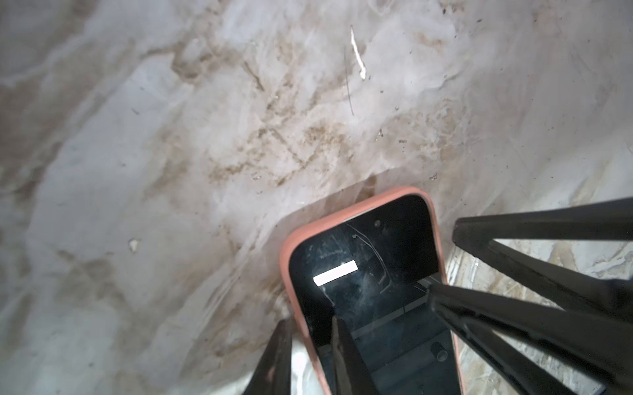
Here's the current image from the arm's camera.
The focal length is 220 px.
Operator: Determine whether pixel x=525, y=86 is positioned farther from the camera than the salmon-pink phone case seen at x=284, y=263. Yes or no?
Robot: Yes.
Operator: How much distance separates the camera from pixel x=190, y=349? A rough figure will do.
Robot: That's 9 centimeters.
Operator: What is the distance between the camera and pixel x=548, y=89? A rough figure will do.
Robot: Around 14 centimeters.
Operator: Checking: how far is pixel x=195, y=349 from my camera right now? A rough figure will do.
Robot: Roughly 9 centimeters.
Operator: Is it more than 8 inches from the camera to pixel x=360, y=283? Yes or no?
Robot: No.
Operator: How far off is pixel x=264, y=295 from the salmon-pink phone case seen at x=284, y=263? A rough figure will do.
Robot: About 2 centimeters apart.
